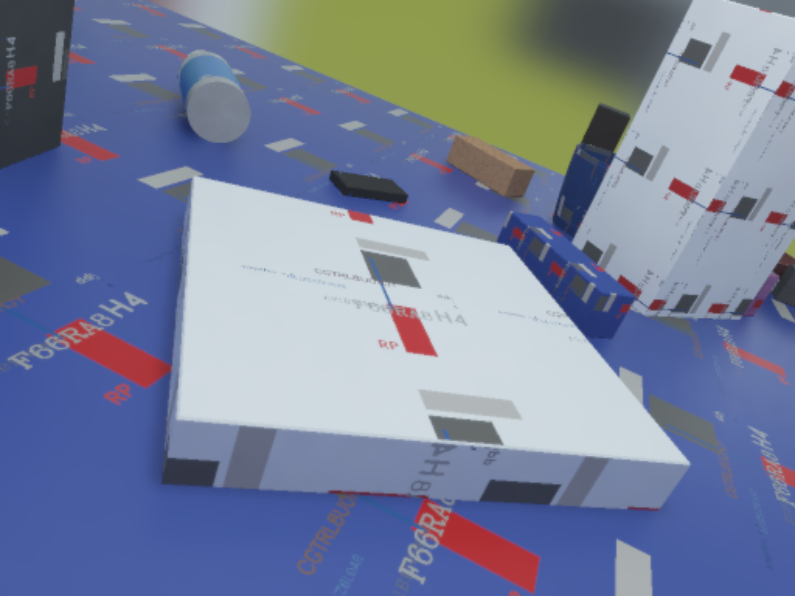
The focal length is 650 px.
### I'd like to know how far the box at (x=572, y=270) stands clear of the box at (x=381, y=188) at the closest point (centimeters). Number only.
8.1

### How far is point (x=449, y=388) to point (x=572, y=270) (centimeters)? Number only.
19.7

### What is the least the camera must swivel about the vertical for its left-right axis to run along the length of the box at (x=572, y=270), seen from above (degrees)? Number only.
68

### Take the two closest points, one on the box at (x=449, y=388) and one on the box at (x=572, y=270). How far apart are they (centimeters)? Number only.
3.2

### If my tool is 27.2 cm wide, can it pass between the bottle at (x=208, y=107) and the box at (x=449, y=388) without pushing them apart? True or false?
false

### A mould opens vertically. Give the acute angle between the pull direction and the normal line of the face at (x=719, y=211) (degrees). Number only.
90

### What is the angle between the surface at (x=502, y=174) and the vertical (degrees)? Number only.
0

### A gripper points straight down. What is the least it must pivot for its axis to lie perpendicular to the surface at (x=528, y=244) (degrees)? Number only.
90

